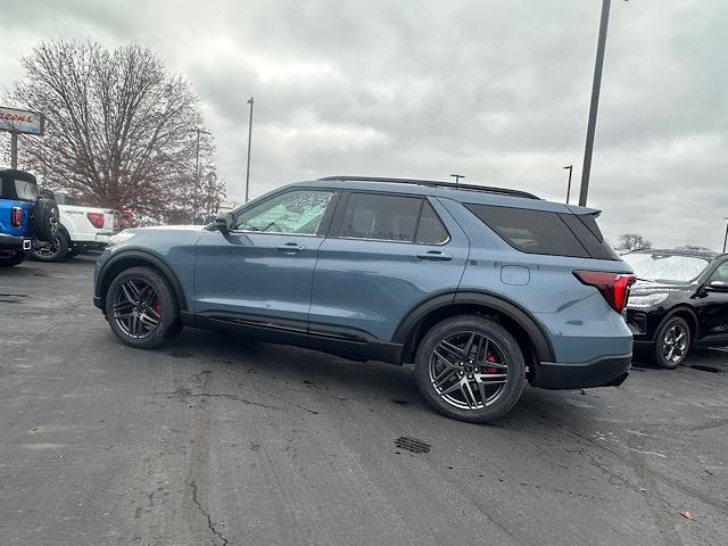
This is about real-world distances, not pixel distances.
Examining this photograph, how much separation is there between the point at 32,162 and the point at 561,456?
81.5 feet

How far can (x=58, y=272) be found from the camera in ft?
38.1

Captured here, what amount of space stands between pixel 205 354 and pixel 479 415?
114 inches

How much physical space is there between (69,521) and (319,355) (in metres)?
3.35

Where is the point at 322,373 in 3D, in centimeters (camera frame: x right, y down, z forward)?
(-41, 99, 486)

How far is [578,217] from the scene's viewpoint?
3.98m

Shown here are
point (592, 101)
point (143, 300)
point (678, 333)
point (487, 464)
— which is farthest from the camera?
point (592, 101)

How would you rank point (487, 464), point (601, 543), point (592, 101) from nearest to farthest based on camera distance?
point (601, 543) → point (487, 464) → point (592, 101)

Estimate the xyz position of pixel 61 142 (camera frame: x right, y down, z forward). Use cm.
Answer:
(-1331, -574, 2180)

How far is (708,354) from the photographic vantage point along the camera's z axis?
804 cm

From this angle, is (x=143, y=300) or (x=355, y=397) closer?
(x=355, y=397)

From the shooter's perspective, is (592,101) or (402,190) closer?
(402,190)

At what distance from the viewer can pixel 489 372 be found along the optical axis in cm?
388

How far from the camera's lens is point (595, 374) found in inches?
146

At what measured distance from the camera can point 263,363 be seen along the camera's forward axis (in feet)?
16.4

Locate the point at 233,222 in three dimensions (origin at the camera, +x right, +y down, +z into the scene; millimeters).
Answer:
(-1236, -480, 4691)

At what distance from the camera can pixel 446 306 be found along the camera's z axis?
400cm

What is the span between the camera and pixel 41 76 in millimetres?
21797

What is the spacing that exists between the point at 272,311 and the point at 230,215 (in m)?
1.02

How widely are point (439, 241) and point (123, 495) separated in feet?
9.03

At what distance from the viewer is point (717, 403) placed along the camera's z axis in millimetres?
5176

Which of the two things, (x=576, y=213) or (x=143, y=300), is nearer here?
(x=576, y=213)

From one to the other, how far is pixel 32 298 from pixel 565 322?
786cm
